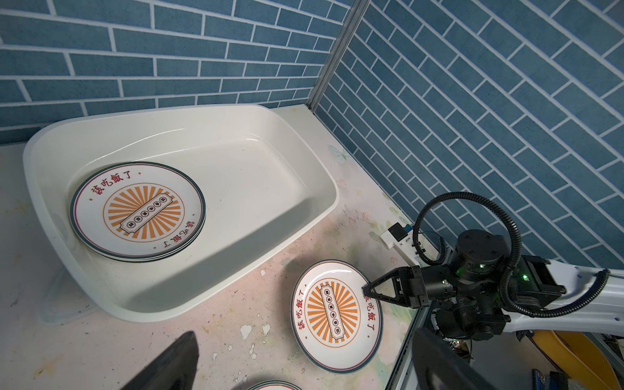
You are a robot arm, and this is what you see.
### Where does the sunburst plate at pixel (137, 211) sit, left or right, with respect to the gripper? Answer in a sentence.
I'd say left.

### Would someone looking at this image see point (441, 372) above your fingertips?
No.

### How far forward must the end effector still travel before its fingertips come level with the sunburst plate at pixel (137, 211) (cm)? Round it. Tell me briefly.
Approximately 26cm.

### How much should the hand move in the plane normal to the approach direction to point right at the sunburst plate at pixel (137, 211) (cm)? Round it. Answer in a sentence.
Shift 27cm left and 7cm down.

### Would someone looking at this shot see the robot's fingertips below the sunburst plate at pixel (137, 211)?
Yes.

